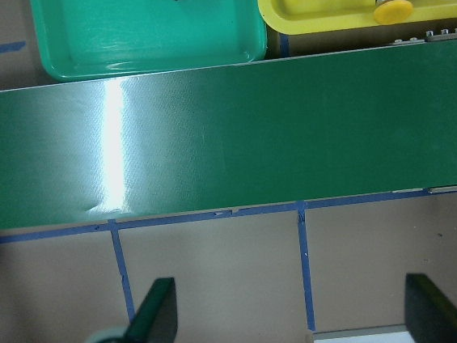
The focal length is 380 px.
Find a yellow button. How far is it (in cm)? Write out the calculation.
Location: (392, 11)
Edges: (373, 15), (412, 8)
Apparent span = √((412 − 373)² + (15 − 8)²) = 40 px
Real span ≈ 3.7 cm
Distance from the camera = focal length × real span ÷ apparent span = 380 × 3.7 ÷ 40 = 35.1 cm
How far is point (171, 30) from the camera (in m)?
0.43
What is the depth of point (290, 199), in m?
0.40
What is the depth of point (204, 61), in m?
0.43
